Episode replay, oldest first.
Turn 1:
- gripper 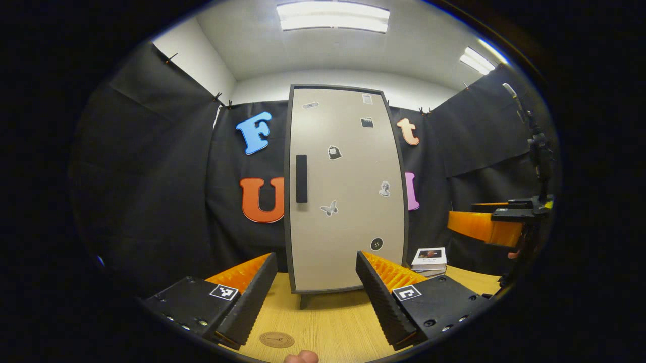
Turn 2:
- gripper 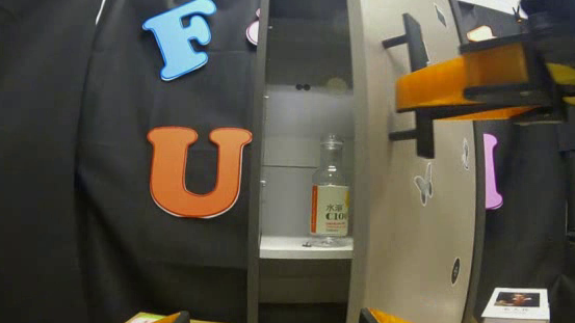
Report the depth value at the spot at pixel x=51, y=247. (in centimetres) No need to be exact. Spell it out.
seventy-four centimetres

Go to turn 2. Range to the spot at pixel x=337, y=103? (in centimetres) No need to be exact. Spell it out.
seventy-five centimetres

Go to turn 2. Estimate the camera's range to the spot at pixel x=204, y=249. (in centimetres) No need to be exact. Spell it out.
eighty-seven centimetres

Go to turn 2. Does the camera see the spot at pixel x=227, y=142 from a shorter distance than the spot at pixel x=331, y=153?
no

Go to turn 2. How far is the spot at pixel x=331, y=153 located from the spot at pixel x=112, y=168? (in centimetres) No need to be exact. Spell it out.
seventy centimetres

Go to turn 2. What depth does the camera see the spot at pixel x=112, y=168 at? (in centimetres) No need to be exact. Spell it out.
eighty-nine centimetres

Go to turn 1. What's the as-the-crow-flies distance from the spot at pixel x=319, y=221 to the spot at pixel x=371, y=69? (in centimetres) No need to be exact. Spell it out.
two hundred sixteen centimetres

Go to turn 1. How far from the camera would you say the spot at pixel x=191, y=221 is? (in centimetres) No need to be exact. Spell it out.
sixty-five centimetres

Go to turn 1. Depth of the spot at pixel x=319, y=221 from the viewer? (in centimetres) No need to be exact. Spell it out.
forty-three centimetres

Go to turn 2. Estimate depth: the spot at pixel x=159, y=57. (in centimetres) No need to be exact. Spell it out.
ninety-seven centimetres

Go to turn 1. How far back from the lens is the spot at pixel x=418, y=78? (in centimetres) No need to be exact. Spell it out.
one hundred fifty centimetres

